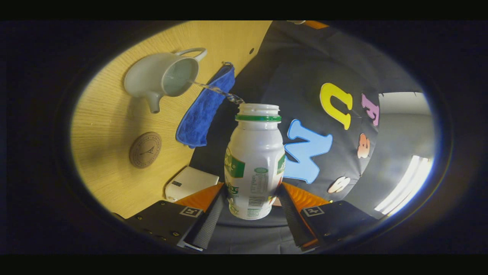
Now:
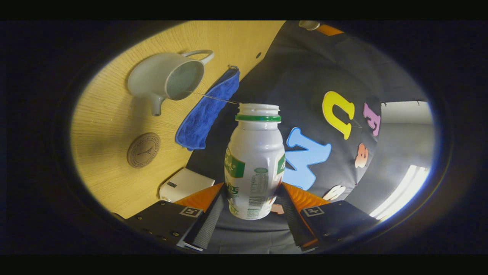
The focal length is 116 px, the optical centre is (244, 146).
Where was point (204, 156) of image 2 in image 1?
[206, 153]
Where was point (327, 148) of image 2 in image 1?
[328, 139]
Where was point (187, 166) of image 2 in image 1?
[190, 164]
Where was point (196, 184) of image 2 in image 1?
[201, 182]
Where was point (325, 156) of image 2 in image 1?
[327, 147]
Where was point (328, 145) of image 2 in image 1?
[329, 136]
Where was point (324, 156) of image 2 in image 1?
[326, 147]
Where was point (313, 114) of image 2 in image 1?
[311, 105]
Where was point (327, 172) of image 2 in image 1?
[331, 163]
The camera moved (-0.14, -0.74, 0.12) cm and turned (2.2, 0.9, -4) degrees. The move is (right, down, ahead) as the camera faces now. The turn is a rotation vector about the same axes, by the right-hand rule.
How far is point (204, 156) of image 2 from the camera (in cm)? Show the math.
Match in image 1: (206, 153)
Lens distortion: small
With the camera's turn undone = (206, 153) rotated by (-2.2, -0.9, 4) degrees = (203, 155)
Shift in x = 203 − 204 = -1 px, too small to triangulate
Depth by eye ≈ 49.2 cm
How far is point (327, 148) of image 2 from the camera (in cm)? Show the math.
Match in image 1: (328, 139)
Lens distortion: too large to triangulate
Depth by eye ≈ 50.0 cm
